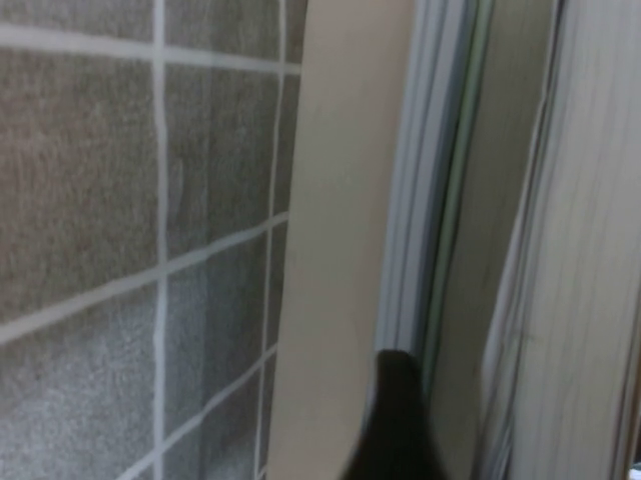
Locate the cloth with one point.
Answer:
(99,251)

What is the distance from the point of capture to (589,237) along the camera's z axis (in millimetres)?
123

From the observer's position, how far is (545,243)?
124 mm
